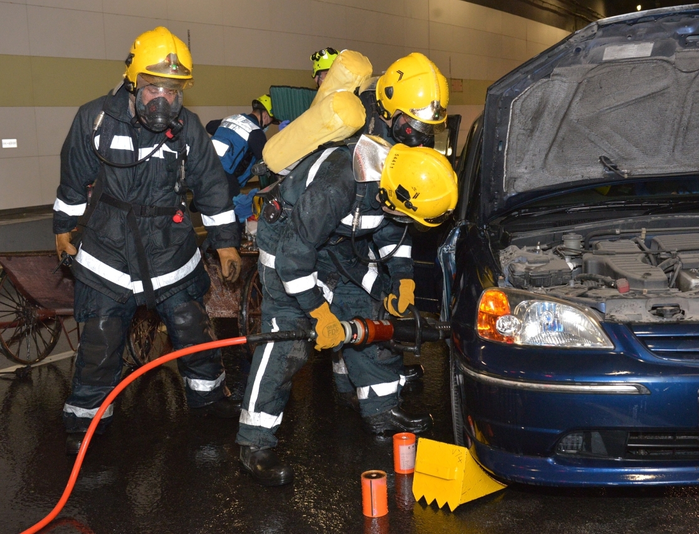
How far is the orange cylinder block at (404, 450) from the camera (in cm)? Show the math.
Opposite edges: (404, 432), (404, 474)
Actual size ~ 20.0 cm
Size in the image = 474 - 432 = 42 px
Focal length ~ 760 px
Depth = focal length * actual size / size in the image = 760 * 20.0 / 42 = 361.9 cm
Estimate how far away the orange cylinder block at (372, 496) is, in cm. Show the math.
Opposite edges: (373, 470), (375, 517)
Actual size ~ 20.1 cm
Size in the image = sqrt((375 - 373)**2 + (517 - 470)**2) = 47 px
Depth = focal length * actual size / size in the image = 760 * 20.1 / 47 = 325.0 cm
